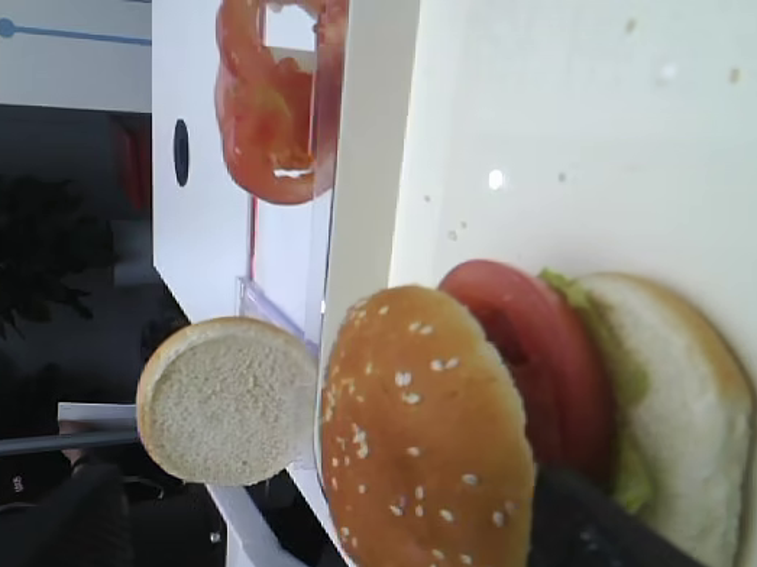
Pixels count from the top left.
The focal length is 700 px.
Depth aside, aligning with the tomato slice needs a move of four centimetres to the right and one centimetre up.
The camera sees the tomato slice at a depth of sixteen centimetres.
